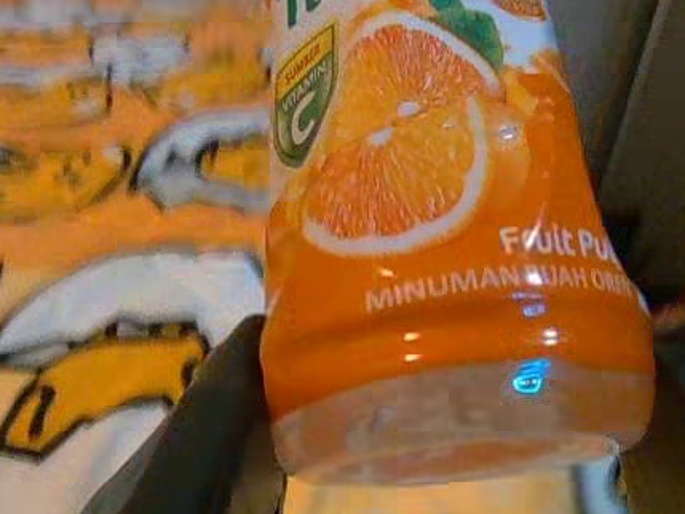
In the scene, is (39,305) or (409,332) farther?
(39,305)

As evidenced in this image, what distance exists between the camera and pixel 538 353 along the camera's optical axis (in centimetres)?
6.9

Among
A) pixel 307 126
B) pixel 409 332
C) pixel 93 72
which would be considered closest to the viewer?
pixel 409 332

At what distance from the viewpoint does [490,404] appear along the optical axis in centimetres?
7.0

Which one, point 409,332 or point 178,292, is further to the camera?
point 178,292

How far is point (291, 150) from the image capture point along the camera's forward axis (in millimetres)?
106

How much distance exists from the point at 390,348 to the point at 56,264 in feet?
1.201

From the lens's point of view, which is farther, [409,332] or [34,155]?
[34,155]

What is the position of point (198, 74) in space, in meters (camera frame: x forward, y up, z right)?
(0.705, 0.189, -0.148)

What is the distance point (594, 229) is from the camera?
0.082 metres

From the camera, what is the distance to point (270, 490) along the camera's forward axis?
3.26 inches

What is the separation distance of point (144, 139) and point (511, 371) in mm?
531

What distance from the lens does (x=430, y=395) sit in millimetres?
71

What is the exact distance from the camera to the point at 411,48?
0.314 feet

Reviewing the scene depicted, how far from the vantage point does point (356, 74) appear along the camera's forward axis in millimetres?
98

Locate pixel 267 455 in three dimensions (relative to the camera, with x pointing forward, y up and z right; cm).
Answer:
(8.1, -2.5, -0.9)

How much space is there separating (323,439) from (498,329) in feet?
0.081

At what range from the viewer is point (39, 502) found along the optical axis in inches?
10.20

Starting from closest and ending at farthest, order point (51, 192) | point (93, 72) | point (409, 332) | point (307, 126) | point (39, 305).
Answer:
1. point (409, 332)
2. point (307, 126)
3. point (39, 305)
4. point (51, 192)
5. point (93, 72)

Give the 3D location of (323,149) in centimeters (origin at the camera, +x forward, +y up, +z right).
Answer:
(9.6, 1.5, -0.3)

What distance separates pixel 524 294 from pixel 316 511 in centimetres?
20.7

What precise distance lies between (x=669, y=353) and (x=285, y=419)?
0.161ft

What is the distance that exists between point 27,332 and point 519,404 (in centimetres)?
32.6
